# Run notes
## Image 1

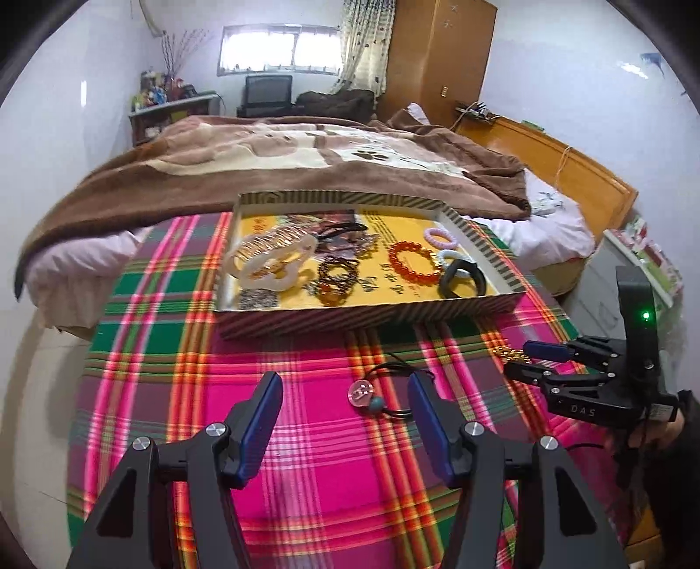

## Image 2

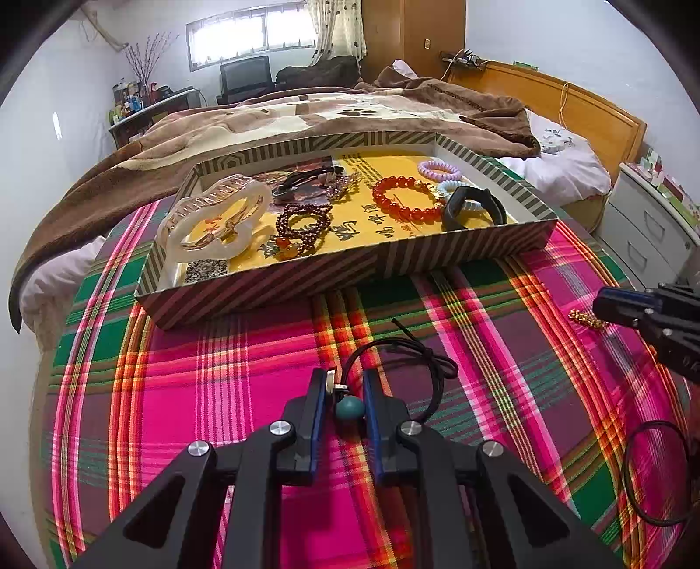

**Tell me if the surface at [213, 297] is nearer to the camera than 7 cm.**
nope

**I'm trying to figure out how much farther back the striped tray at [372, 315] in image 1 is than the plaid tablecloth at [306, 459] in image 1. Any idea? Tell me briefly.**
It's 7.0 cm deeper.

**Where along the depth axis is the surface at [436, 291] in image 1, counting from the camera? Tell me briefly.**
Approximately 28.7 cm.

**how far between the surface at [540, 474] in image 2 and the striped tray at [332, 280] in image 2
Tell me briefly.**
Just about 16.1 cm.

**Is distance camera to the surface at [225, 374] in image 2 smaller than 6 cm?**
nope

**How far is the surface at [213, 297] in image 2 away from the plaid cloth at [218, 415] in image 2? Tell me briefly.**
The distance is about 6.5 cm.

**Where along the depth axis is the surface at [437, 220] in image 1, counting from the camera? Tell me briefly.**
It's about 42.4 cm away.

